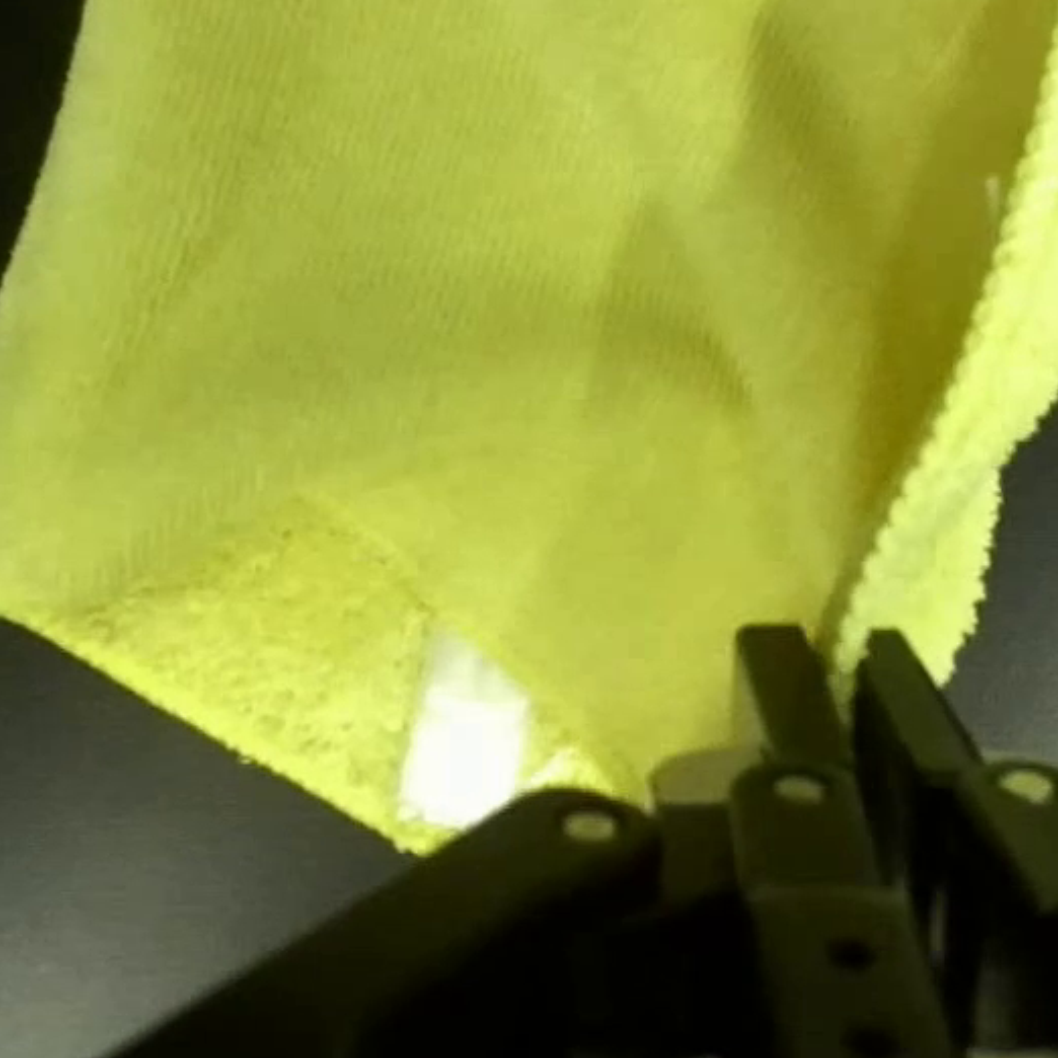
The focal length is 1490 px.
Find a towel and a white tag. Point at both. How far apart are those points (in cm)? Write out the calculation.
Towel: pixel (467, 248), depth ≈ 21.8 cm
White tag: pixel (467, 732), depth ≈ 23.4 cm
Gap in the image plane ≈ 7.3 cm
Depth gap = 23.4 - 21.8 = 1.6 cm
Total distance = √(gap in the image plane² + depth gap²) = √(7.3² + 1.6²) = 7.5 cm
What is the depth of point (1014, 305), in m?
0.158
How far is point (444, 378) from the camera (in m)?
0.222
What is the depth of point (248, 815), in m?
0.254
